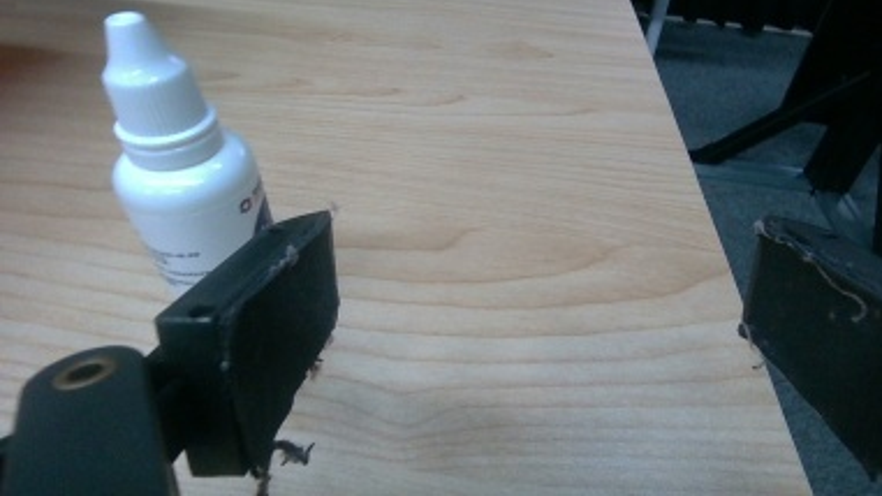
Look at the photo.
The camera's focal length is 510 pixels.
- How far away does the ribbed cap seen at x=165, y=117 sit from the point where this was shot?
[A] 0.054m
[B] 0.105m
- [B]
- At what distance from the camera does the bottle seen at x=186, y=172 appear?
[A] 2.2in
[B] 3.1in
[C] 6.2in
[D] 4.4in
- [D]
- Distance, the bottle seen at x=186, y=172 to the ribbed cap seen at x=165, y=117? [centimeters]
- 1.3cm
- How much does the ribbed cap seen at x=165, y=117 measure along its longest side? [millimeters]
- 27mm
